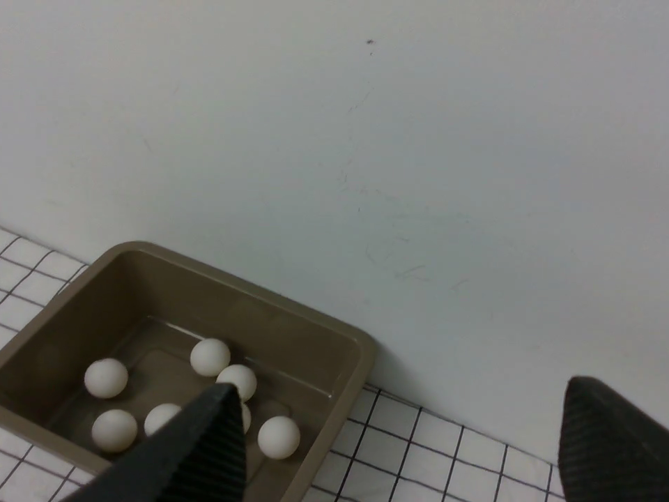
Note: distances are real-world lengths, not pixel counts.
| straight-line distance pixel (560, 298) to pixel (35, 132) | 52.5 centimetres |
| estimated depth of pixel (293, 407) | 64.4 centimetres |
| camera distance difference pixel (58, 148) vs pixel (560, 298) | 17.3 centimetres |
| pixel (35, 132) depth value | 65.6 centimetres |
